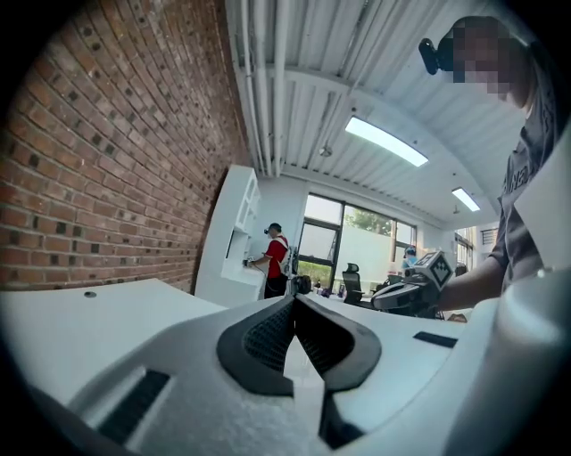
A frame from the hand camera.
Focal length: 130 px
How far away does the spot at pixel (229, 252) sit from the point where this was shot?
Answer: 1.84 m.
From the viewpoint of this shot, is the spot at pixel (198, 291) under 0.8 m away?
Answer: No.
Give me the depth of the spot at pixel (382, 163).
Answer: 1.97 m.
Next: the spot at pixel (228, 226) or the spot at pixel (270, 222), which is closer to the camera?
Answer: The spot at pixel (228, 226).
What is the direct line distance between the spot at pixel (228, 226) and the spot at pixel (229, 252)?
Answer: 0.75 m.
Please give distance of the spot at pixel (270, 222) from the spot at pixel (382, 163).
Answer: 2.34 m.
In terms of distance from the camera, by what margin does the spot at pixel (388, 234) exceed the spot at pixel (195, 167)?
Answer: 2.22 m.
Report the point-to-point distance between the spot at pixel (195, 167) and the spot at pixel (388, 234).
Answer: 4.09 m.
